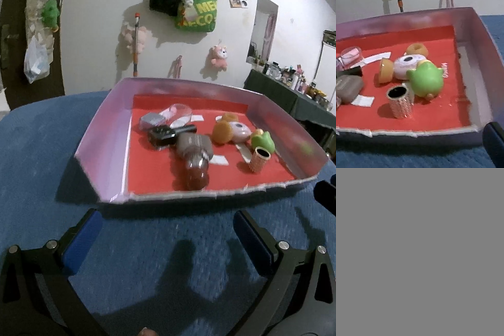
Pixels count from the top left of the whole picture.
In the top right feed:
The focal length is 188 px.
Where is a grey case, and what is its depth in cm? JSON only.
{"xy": [346, 89], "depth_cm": 24.8}
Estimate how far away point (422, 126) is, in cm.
19.4
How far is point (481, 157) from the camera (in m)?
0.151
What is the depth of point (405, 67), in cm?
25.9
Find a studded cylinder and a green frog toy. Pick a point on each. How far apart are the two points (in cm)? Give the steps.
Studded cylinder: at (401, 101), depth ≈ 19.8 cm
Green frog toy: at (426, 82), depth ≈ 21.4 cm
Difference in the image plane ≈ 3.3 cm
Depth difference = 21.4 − 19.8 = 1.6 cm
Distance = √(difference in the image plane² + depth difference²) = √(3.3² + 1.6²) = 3.7 cm
